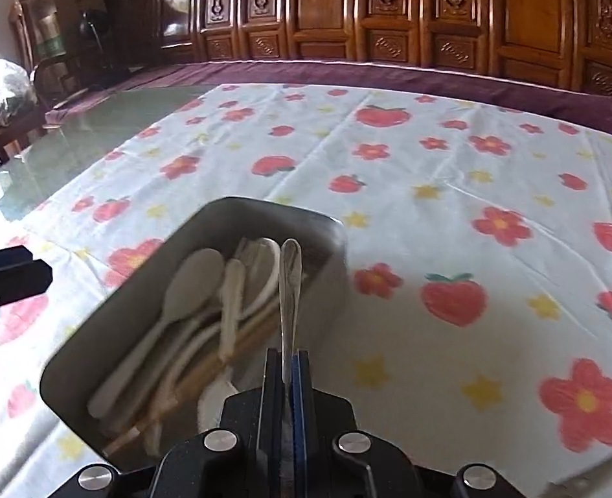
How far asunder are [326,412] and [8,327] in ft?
1.186

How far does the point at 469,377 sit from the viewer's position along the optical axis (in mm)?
228

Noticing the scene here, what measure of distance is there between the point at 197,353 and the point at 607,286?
13.05 inches

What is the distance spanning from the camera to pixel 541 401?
205 mm

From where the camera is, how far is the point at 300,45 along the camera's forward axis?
4.307 feet

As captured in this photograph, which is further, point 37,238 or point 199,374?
point 37,238

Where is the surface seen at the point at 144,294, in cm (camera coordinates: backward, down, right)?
(-26.8, 3.2, -11.5)

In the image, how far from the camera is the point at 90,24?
139.7cm

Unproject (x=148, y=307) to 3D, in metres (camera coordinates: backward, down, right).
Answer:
(-0.274, 0.042, -0.115)

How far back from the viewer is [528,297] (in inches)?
10.61

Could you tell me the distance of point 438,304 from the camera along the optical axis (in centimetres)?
27.7

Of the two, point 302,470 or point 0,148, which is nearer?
point 302,470

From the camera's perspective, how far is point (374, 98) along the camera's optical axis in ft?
1.988

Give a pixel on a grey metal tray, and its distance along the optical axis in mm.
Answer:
[94, 340], 232 mm

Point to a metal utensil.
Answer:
(290, 281)

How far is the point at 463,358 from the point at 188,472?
216 millimetres

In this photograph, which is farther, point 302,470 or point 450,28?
point 450,28

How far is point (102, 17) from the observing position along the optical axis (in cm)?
145.9

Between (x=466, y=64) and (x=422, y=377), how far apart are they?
45.03 inches
